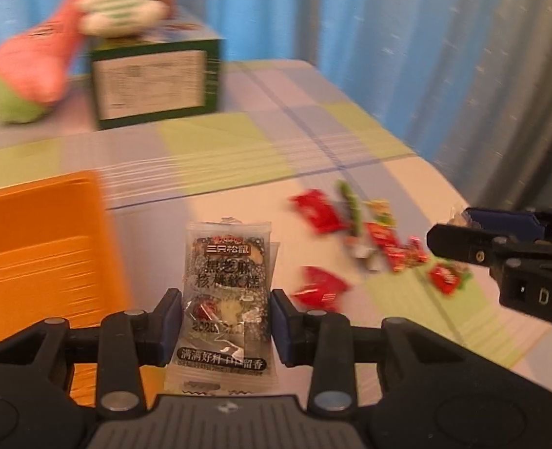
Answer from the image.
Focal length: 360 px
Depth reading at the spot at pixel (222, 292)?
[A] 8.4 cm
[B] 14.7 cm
B
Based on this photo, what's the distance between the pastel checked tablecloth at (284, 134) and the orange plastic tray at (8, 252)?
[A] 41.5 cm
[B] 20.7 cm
A
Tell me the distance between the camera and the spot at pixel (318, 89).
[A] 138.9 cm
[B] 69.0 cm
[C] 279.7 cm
B
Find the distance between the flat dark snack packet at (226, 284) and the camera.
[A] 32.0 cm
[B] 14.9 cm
B
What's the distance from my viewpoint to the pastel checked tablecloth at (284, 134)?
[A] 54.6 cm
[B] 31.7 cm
A
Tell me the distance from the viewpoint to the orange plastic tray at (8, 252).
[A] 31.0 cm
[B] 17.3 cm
A
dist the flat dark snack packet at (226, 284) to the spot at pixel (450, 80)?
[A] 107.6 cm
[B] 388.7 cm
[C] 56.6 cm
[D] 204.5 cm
A
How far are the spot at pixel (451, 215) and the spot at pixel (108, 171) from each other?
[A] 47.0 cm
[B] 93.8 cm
A
